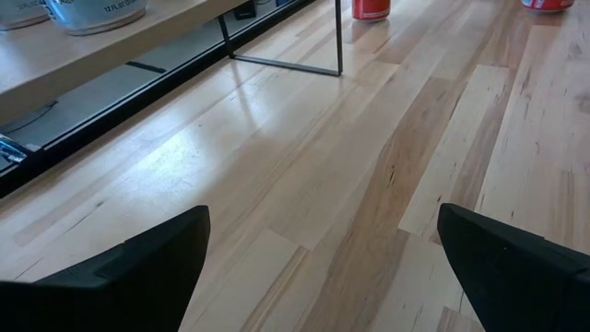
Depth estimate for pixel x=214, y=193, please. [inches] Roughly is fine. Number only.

11

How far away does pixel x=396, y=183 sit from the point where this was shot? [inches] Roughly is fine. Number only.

10

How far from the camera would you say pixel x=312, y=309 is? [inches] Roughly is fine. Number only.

7

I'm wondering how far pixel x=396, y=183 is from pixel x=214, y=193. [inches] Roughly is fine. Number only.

6

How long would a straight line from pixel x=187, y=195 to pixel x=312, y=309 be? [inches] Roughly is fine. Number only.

6

